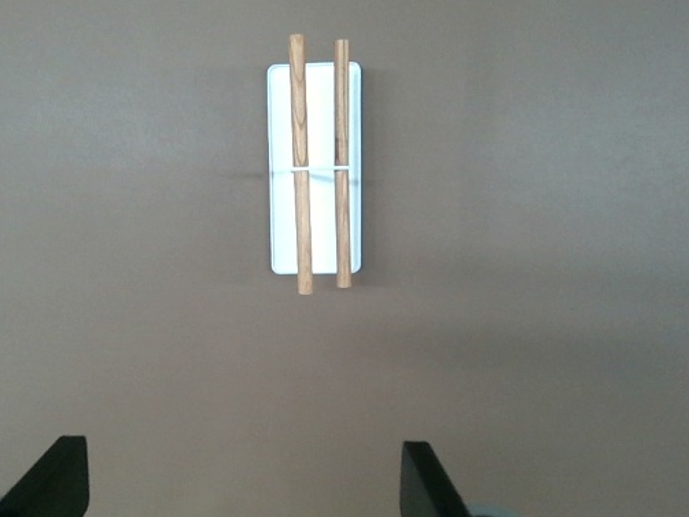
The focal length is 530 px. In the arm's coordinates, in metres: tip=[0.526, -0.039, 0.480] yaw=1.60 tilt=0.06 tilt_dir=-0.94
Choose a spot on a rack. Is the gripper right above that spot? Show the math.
Rack: pixel (317, 169)
Spot straight below the gripper: (289, 273)
Gap right in the image ~ 0.033 m
Gap up in the image ~ 0.117 m
Image right, in the arm's axes = (cos(yaw), sin(yaw)) = (cos(1.60), sin(1.60)) = (-0.029, 1.000)
Image up, in the arm's axes = (-sin(yaw), cos(yaw)) = (-1.000, -0.029)
Move = gap right * image right + gap up * image up = 0.033 * (-0.029, 1.000) + 0.117 * (-1.000, -0.029) = (-0.118, 0.030) m
Target = tip + move = (0.526, -0.039) + (-0.118, 0.030) = (0.408, -0.009) m
Length of the move = sqrt((-0.118)**2 + 0.030**2) = 0.122 m
Lined up (within 0.02 m)? 0.122 >= 0.02, so no
